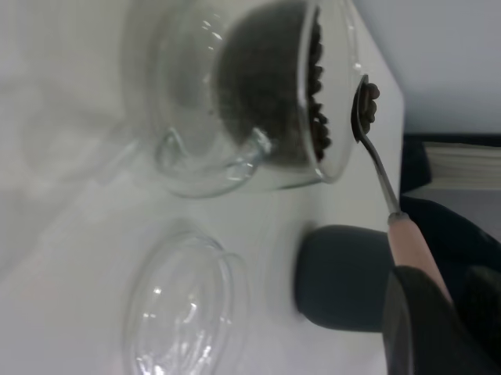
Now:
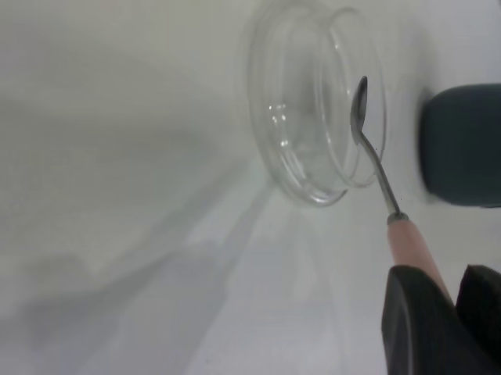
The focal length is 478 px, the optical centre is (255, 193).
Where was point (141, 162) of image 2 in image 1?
out of view
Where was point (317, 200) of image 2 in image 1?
out of view
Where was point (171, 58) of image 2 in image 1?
[49, 359]
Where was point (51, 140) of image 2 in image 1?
out of view
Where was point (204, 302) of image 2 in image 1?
out of view
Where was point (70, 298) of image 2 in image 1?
out of view
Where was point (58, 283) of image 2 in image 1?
out of view
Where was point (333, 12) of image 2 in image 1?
[212, 219]
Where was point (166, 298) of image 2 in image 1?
out of view
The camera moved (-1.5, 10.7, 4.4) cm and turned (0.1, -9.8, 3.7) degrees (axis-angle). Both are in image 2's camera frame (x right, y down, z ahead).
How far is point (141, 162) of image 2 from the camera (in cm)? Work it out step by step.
Same point in image 1: out of view, so can't triangulate
Depth by eye ~ 13.5 cm
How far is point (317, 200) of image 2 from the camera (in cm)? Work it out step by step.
Same point in image 1: out of view, so can't triangulate
Depth by eye ~ 22.3 cm
